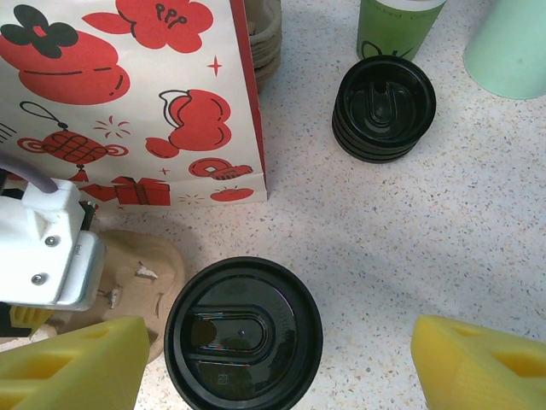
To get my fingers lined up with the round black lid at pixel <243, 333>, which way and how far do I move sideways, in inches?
left by 0.7
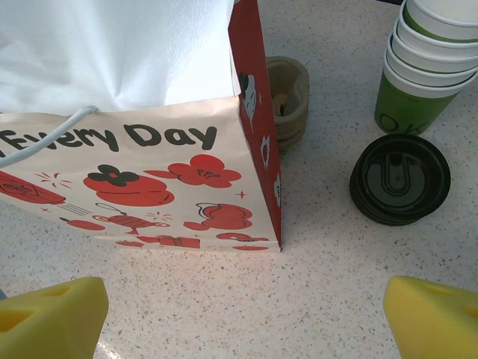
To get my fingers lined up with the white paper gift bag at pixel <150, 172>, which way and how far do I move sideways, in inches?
left by 2.1
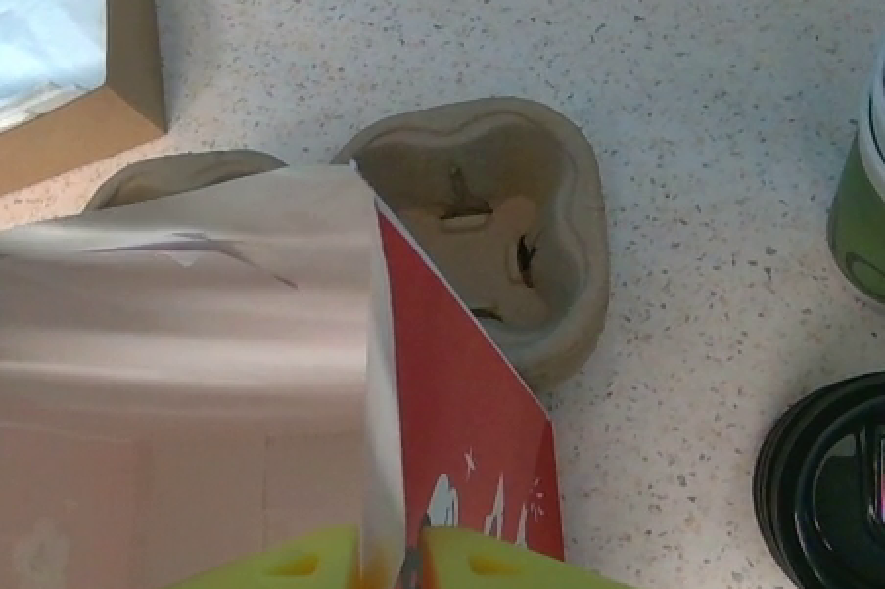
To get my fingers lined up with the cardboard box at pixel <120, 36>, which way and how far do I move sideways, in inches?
left by 5.8
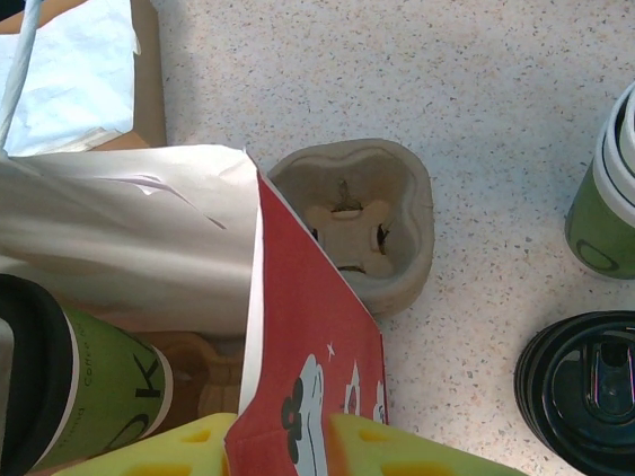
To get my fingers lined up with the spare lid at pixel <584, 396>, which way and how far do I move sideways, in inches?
right by 6.7
